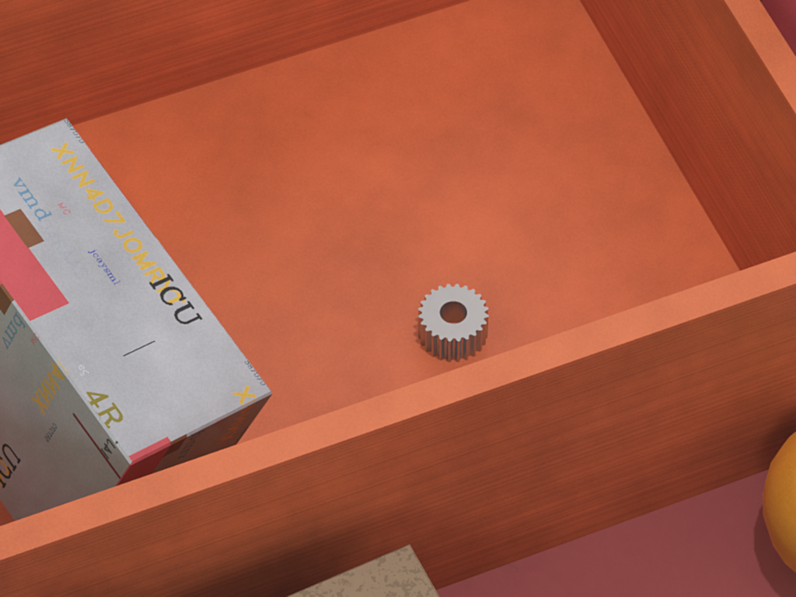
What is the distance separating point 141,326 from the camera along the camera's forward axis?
95.3 cm

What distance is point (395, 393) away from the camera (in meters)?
0.93

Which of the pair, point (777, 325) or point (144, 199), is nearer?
point (777, 325)

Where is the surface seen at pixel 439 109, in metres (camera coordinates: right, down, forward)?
(0.017, -0.075, 1.144)

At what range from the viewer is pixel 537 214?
1.11 metres

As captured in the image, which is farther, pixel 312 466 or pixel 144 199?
pixel 144 199

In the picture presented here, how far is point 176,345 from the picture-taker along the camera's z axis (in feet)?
3.13

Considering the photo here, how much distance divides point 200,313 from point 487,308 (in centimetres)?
14.5

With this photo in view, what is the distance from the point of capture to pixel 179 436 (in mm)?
935

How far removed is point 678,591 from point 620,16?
0.804 feet

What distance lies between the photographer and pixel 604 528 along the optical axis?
103.5 centimetres

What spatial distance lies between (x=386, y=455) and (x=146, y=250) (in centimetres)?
11.2

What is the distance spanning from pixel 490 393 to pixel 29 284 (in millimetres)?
157

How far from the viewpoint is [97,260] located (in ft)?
3.15

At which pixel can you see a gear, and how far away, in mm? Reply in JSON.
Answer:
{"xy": [452, 334], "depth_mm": 1065}

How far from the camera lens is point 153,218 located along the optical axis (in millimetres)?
1113

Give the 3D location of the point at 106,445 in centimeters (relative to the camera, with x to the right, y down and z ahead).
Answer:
(-9.4, 4.8, 92.8)

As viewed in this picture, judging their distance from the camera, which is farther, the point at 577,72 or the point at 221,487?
the point at 577,72
